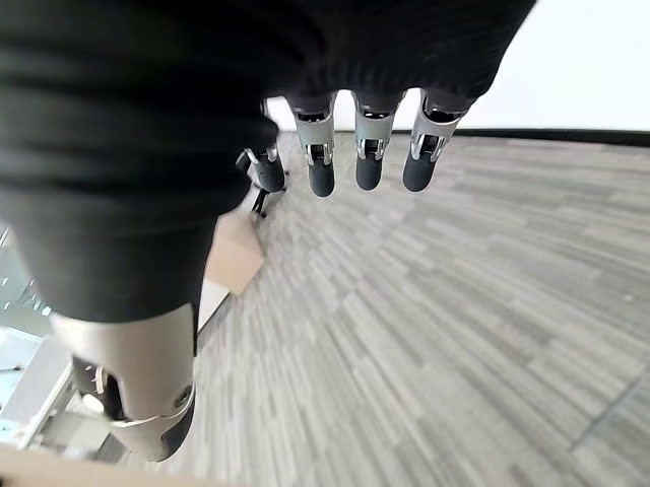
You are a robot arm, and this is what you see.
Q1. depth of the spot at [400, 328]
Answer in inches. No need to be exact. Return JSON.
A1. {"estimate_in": 41}

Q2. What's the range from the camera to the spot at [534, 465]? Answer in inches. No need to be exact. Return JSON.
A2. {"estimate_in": 25}

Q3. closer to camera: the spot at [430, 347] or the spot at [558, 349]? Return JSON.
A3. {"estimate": "spot at [558, 349]"}

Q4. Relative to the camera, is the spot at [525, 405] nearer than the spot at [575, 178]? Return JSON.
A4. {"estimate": true}

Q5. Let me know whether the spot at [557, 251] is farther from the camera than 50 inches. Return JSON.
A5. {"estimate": false}

